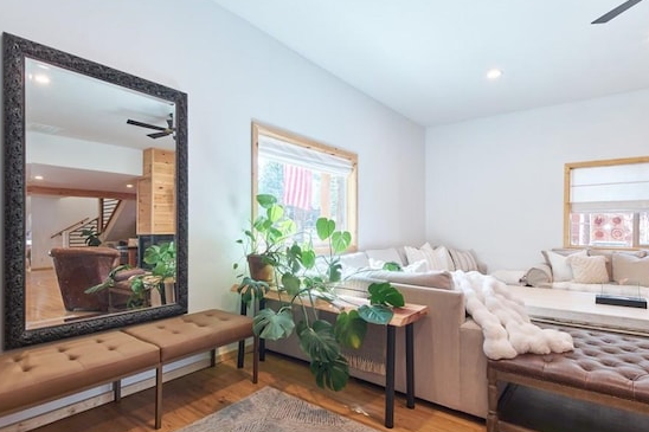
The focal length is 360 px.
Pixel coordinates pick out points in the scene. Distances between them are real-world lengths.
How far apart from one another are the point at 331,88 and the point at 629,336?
359cm

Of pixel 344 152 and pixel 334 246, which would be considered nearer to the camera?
pixel 334 246

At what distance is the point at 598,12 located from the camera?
120 inches

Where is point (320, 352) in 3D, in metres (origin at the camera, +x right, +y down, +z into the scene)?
(-0.03, 0.84, 2.23)

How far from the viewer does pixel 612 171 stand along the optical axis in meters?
5.06

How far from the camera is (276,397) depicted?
2413mm

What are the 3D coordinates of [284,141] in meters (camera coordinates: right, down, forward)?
(-0.42, -0.79, 3.72)

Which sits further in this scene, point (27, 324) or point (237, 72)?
point (237, 72)

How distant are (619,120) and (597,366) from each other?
447cm

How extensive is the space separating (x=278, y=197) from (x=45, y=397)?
2604mm

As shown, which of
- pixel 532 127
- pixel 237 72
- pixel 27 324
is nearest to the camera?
pixel 27 324

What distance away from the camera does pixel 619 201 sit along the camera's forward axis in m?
5.01

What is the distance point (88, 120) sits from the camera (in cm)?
223

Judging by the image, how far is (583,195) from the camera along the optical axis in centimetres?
524

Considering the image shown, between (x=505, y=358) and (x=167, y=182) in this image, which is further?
(x=167, y=182)

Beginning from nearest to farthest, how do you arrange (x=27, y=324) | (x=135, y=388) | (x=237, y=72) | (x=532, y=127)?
(x=27, y=324) < (x=135, y=388) < (x=237, y=72) < (x=532, y=127)

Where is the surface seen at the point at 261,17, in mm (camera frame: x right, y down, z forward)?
(-566, -1767, 3109)

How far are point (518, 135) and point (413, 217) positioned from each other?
201 cm

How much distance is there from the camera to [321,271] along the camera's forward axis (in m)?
2.93

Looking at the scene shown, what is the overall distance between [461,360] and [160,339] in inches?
71.4

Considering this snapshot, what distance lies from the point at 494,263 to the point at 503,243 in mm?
352

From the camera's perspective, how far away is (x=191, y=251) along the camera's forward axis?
9.03 feet

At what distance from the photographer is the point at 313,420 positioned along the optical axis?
2.14 meters
